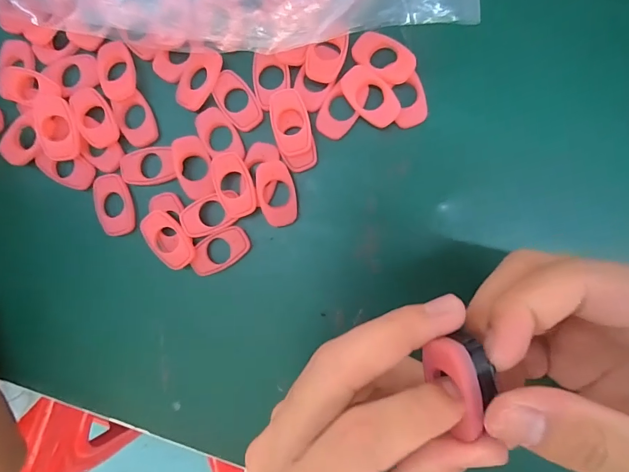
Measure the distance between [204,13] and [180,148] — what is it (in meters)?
0.070

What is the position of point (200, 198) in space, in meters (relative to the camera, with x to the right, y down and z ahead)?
(-0.058, -0.019, 0.196)

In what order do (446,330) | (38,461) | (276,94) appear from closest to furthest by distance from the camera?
(446,330) < (276,94) < (38,461)

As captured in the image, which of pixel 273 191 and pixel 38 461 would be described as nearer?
pixel 273 191

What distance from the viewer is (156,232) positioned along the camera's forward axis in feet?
0.646

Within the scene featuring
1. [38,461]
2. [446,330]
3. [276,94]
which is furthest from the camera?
[38,461]

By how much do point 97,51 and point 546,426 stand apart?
250 mm

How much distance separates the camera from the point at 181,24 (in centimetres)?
19.7

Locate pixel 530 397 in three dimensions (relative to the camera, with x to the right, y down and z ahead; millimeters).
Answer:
(58, 44, 104)

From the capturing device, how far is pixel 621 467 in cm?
9.7

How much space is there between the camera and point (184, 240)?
0.196 meters

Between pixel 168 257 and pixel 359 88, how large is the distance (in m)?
0.127

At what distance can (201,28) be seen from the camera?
0.195 meters

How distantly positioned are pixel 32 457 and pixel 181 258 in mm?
506

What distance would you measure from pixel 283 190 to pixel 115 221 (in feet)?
0.298

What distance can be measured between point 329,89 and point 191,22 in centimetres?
7.9

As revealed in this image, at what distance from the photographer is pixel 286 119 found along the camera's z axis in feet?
0.628

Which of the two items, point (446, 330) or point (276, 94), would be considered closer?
point (446, 330)

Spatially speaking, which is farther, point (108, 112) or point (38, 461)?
point (38, 461)

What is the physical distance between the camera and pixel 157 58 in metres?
0.199

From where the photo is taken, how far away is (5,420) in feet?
0.694

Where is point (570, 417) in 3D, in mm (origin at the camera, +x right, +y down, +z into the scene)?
(67, 48, 101)

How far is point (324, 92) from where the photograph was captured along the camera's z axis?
192 mm
